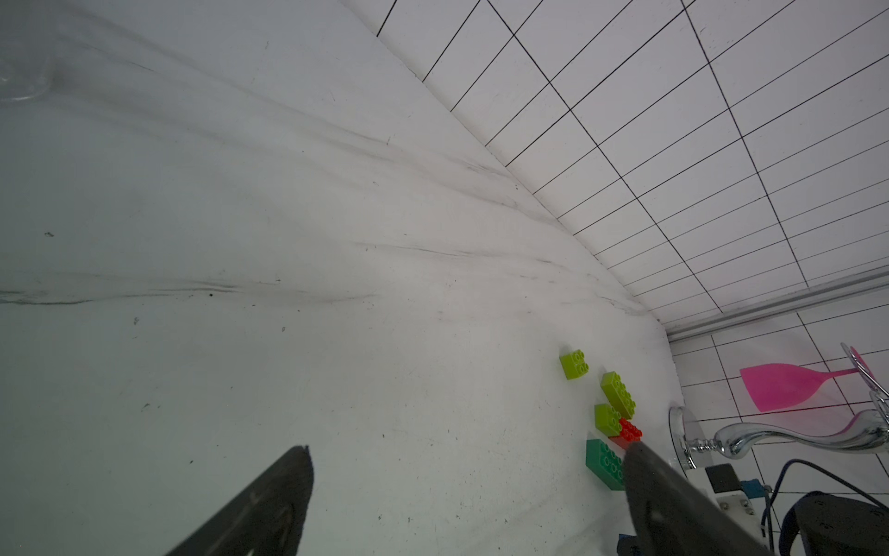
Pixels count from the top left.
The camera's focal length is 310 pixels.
The sideways correction needed to align the end effector with the lime-green square studded brick at (575, 367) is 159 millimetres to the right.
